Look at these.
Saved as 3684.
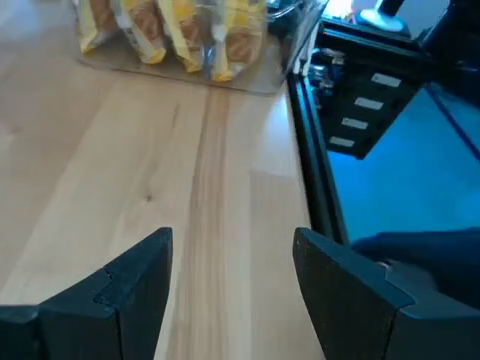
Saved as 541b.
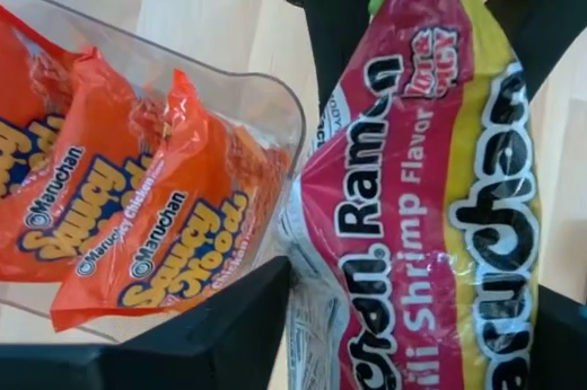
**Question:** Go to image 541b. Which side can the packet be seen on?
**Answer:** right

